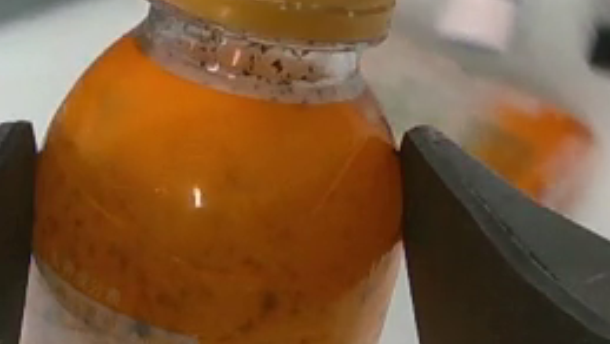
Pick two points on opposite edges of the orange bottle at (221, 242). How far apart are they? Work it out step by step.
True size ≈ 5.3 cm
Edges: (37, 220), (397, 263)
Apparent size = √((397 - 37)² + (263 - 220)²) = 363 px
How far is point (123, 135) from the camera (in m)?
0.124
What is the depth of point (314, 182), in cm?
12.3
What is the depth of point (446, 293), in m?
0.119
